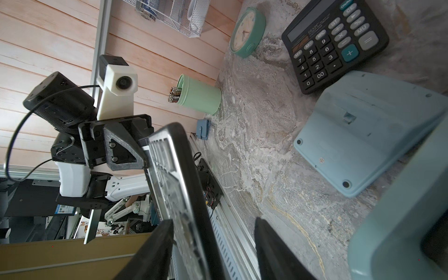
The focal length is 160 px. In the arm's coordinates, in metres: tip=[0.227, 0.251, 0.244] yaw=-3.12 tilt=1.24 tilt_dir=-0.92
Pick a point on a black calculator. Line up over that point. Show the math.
Black calculator: at (335, 34)
Spot straight below the gripper: (370, 219)
Offset right in the image ≈ 0.044 m, ignoring height (the point only appears left of the landing spot because of the viewpoint)
Offset up in the image ≈ 0.258 m
Image right, in the arm's axes = (cos(yaw), sin(yaw)) = (cos(-3.12), sin(-3.12)) = (-1.000, -0.022)
Image up, in the arm's axes = (-sin(yaw), cos(yaw)) = (0.022, -1.000)
Move = offset right * image right + offset up * image up = 0.044 * (-1.000, -0.022) + 0.258 * (0.022, -1.000) = (-0.038, -0.259) m
Goal = tip + move = (0.227, 0.251) + (-0.038, -0.259) = (0.189, -0.008) m
Distance to move = sqrt((-0.038)^2 + (-0.259)^2) = 0.262 m
Already lined up (within 0.02 m)? 0.262 >= 0.02, so no
